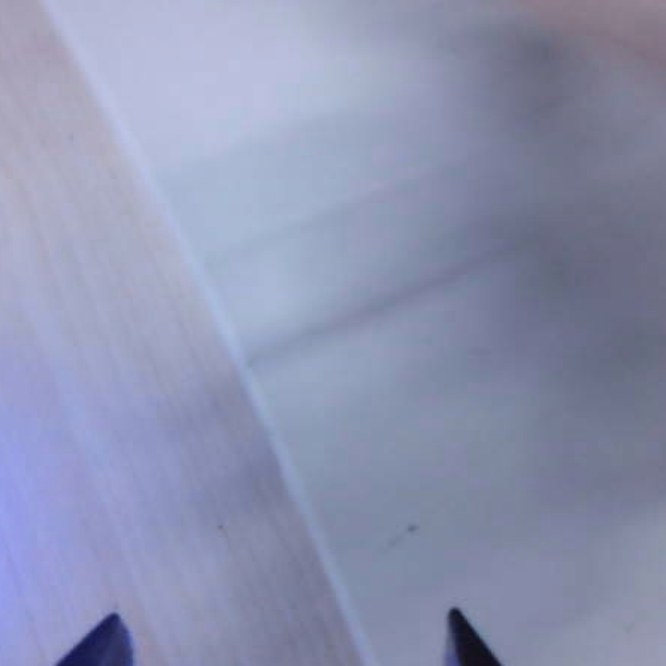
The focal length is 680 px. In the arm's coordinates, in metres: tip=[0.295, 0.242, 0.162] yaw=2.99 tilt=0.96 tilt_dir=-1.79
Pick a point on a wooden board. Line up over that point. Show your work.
Wooden board: at (76, 469)
Going straight down, the gripper lands at: (288, 634)
Error right in the picture ≈ -0.078 m
Error up in the picture ≈ 0.052 m
Picture right, in the arm's axes = (cos(yaw), sin(yaw)) = (cos(2.99), sin(2.99)) = (-0.989, 0.151)
Picture up, in the arm's axes = (-sin(yaw), cos(yaw)) = (-0.151, -0.989)
Move = error right × picture right + error up × picture up = -0.078 × (-0.989, 0.151) + 0.052 × (-0.151, -0.989) = (0.069, -0.063) m
Target = tip + move = (0.295, 0.242) + (0.069, -0.063) = (0.364, 0.179) m
Distance to move = √(0.069² + (-0.063)²) = 0.093 m
Lined up already (within 0.02 m)? 0.093 ≥ 0.02, so no
